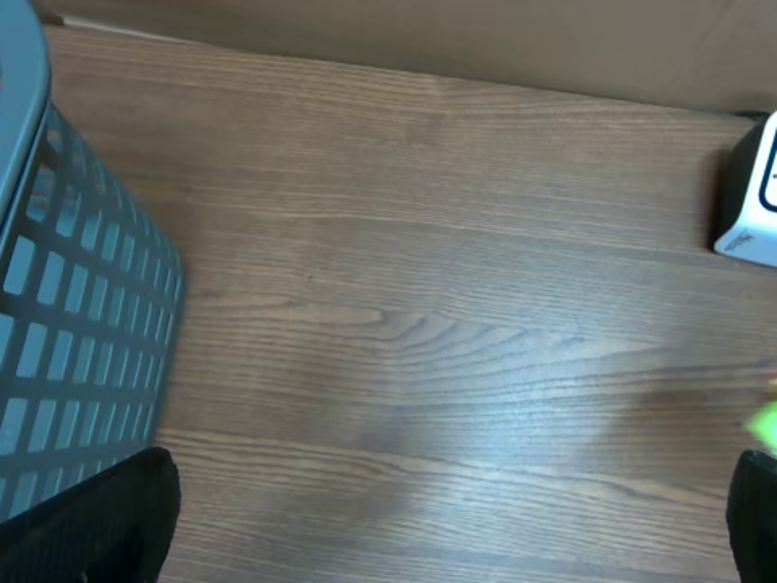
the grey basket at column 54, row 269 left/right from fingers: 20.7 cm to the left
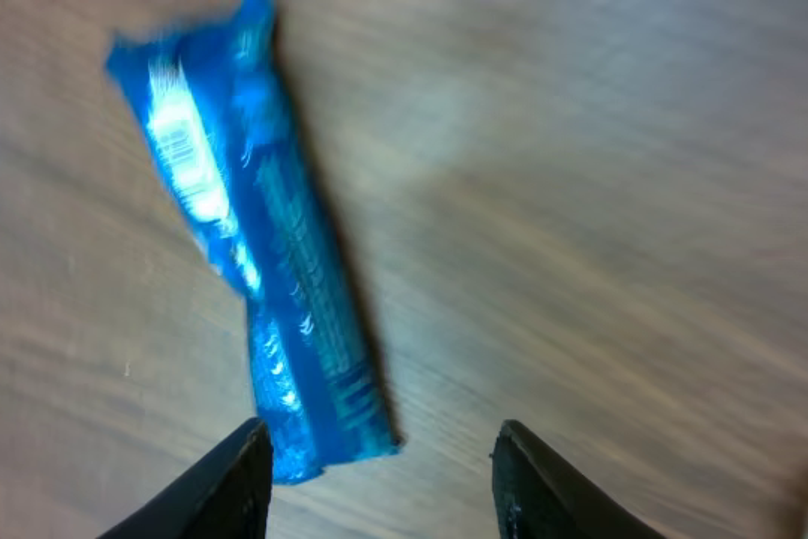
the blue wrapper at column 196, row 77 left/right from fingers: 6.3 cm to the left
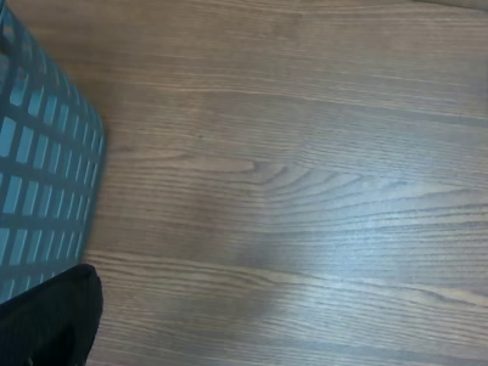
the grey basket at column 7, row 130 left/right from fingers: 20.7 cm to the left
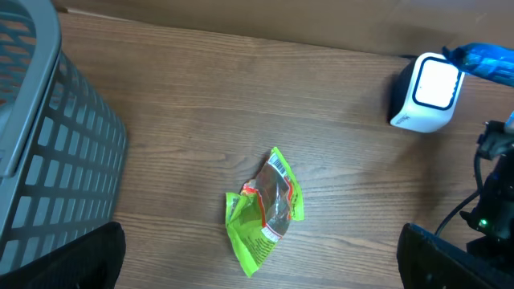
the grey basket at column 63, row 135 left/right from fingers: 20.7 cm to the left
